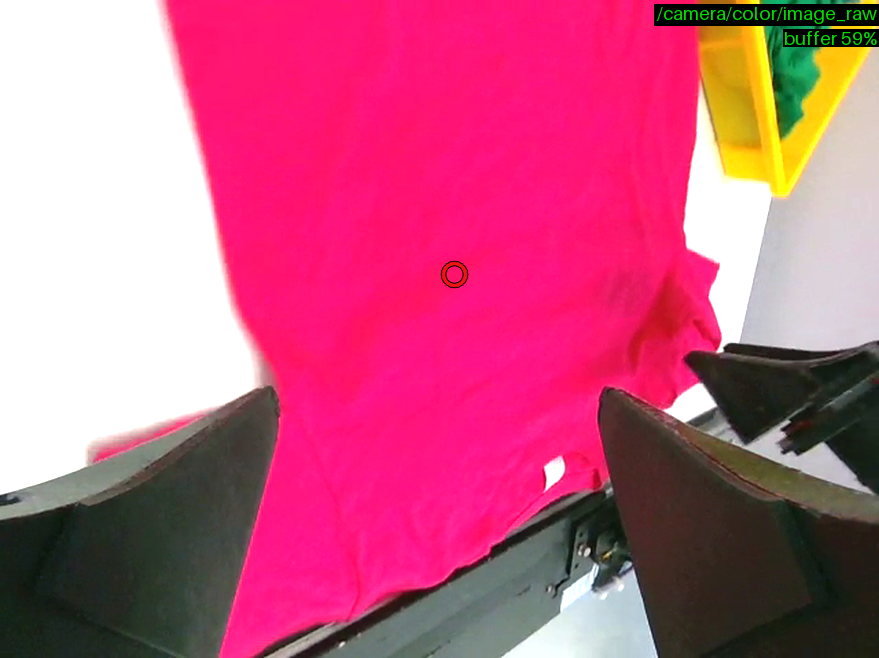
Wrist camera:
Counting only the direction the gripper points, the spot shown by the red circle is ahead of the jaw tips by 17.6cm.
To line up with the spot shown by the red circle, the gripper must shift right.
